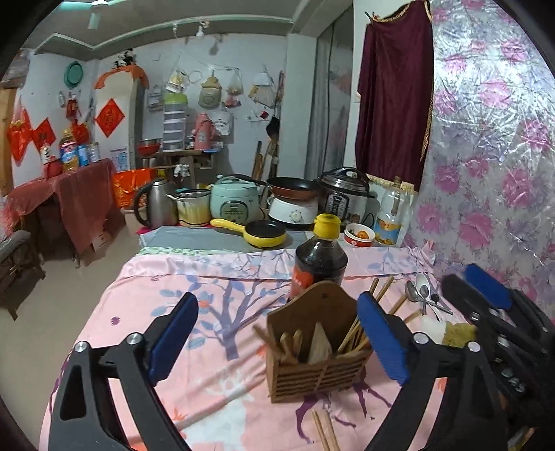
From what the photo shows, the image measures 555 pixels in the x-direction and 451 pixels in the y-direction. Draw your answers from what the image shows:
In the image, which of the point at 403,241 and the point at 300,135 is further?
the point at 300,135

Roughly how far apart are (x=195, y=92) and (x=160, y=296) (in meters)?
2.301

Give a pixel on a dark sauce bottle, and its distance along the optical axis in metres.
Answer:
[320, 262], 0.272 metres

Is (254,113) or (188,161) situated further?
(254,113)

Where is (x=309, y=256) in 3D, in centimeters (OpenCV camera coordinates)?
(4.0, 2.7, 27.7)

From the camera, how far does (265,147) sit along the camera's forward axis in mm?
2252

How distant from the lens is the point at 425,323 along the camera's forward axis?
363mm

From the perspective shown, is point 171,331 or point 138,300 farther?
point 138,300

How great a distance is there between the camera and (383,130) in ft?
2.828

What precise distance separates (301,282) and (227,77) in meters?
2.439

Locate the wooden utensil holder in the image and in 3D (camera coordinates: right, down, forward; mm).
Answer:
[317,350], at (53, 154, 255)

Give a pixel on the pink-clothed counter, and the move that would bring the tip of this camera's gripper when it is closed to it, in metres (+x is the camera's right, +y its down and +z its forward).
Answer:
[167, 305], offset (-0.258, 0.126, 0.299)

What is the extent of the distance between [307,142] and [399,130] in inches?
59.58

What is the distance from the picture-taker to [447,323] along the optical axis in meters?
0.331

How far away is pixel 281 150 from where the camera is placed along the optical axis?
2.152 metres

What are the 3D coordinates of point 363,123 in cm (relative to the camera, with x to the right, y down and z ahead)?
(44.3, -59.2, 94.3)

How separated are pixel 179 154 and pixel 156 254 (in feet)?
5.183

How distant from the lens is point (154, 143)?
162.6cm

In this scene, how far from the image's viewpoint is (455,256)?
20.23 inches

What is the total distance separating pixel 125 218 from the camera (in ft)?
5.279
